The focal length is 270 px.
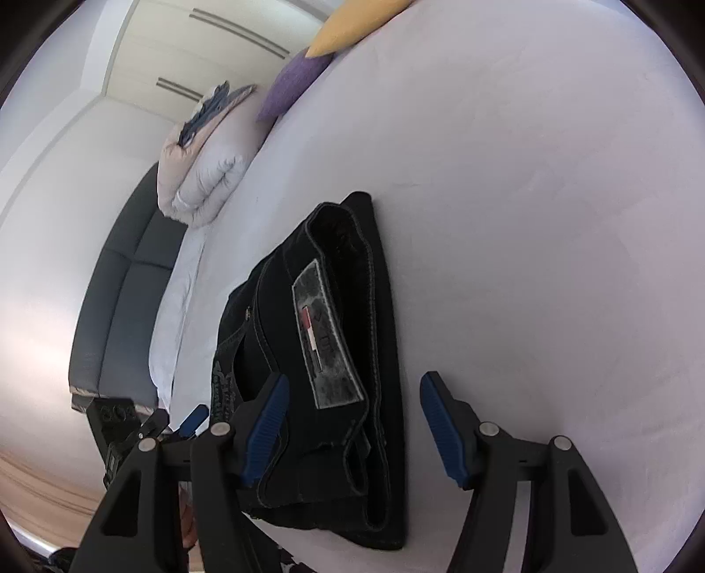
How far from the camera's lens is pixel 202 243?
1.288m

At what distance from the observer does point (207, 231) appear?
131.9cm

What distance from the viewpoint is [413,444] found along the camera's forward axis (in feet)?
0.390

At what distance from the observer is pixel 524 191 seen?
0.108m

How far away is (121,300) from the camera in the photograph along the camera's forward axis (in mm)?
1208

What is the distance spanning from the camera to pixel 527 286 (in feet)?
0.324

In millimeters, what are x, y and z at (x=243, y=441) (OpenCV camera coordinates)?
(-33, 41, 72)

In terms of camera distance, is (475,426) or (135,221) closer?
(475,426)

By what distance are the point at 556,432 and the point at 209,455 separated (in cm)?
11.4

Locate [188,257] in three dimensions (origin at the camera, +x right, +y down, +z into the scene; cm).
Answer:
(-90.4, -27.2, 130.0)

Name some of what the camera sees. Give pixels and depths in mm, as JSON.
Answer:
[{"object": "dark headboard", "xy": [119, 286], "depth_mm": 1216}, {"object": "folded white duvet", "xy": [207, 158], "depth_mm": 903}]

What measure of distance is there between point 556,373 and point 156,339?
4.807 feet

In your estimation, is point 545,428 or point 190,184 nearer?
point 545,428

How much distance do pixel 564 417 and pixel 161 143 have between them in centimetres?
319.2

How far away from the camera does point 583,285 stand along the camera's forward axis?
78 millimetres

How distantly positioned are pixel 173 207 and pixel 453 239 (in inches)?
58.28

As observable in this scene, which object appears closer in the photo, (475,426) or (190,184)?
(475,426)

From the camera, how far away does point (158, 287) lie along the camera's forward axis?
140.0 cm
